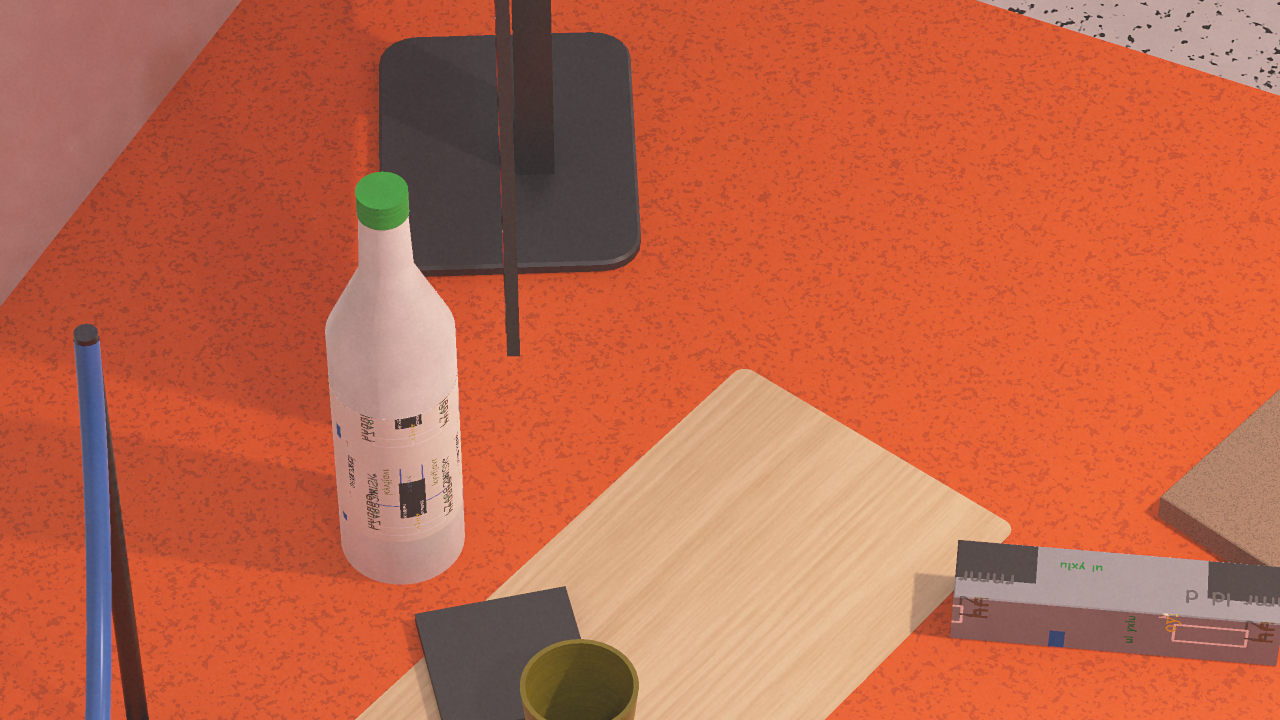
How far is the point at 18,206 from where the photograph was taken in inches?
112.33

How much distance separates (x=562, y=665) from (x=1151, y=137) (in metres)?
0.655

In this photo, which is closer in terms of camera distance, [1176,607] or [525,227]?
[1176,607]

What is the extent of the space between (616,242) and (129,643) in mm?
535

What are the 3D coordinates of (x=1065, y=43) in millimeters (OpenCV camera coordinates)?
(290, -215, 3042)

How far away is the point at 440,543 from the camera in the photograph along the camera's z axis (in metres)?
2.703

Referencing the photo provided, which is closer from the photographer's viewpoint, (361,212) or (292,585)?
(361,212)

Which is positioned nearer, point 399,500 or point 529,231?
point 399,500

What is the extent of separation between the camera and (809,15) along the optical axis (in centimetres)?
306.1

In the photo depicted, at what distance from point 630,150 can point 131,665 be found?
0.608m

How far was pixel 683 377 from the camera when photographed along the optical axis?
9.295 ft

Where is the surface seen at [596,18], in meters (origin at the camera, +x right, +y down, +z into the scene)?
(-0.030, -0.234, 3.060)

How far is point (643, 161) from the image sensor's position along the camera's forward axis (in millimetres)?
2965

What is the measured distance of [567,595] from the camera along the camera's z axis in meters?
2.701

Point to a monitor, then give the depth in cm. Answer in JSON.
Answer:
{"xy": [552, 150], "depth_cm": 292.7}

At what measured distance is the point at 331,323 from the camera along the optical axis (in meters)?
2.597

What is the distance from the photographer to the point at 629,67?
3013 mm

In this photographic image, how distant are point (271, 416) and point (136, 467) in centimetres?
9.2

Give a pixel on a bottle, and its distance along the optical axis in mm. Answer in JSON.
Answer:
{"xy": [394, 402], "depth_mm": 2597}
